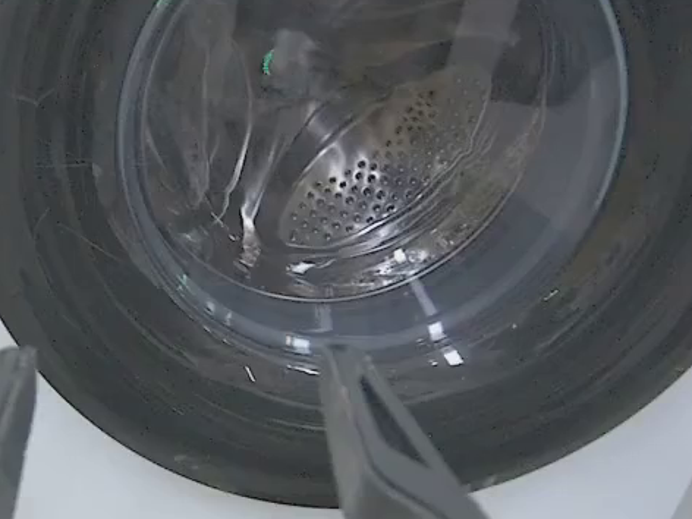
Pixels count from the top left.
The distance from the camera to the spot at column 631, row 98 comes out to 475mm.
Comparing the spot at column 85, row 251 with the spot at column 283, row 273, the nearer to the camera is the spot at column 85, row 251.
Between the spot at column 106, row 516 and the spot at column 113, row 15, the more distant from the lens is the spot at column 106, row 516.
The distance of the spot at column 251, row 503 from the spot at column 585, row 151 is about 346mm.
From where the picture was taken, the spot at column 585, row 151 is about 503mm away.
